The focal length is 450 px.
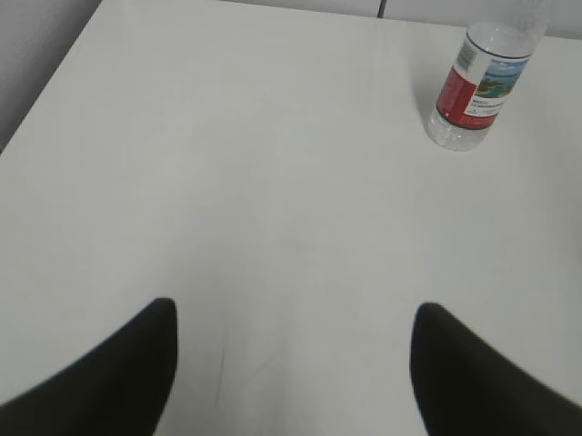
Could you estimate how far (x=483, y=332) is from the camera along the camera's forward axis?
357mm

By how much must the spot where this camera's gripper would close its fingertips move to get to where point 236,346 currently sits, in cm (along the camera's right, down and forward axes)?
(-4.3, 7.2, 21.4)

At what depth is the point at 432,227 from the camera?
42.2 cm

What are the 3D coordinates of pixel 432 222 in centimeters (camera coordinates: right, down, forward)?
(13.4, 1.8, 42.6)

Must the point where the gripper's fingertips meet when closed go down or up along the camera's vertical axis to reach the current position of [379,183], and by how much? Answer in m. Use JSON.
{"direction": "up", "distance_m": 0.056}

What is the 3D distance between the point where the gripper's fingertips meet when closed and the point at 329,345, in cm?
23.3

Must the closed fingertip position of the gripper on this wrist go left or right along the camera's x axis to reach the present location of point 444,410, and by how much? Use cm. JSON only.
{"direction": "right", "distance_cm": 3.1}

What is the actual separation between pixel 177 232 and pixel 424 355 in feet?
1.029

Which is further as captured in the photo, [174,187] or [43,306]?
[174,187]

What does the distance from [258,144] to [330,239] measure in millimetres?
137

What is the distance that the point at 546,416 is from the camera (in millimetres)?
71

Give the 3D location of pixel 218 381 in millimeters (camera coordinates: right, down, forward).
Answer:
(-51, 126, 317)

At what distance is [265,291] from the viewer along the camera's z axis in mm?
364

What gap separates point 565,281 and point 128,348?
16.13 inches

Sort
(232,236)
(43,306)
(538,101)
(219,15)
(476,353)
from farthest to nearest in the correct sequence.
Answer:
(219,15), (538,101), (232,236), (43,306), (476,353)

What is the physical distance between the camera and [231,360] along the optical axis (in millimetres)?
327

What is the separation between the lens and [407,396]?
32.1cm

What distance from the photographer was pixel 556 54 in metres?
0.639

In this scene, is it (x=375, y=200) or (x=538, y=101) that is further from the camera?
(x=538, y=101)

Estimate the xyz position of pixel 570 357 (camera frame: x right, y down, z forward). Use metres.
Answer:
(0.216, 0.120, 0.349)

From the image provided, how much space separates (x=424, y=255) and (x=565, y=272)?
0.125 meters

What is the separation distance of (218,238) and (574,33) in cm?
64.4

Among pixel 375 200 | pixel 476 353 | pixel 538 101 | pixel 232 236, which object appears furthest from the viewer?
pixel 538 101

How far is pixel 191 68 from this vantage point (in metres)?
0.551

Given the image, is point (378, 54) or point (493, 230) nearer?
point (493, 230)

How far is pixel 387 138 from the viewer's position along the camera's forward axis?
1.633 feet

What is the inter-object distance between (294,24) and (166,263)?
1.377 feet
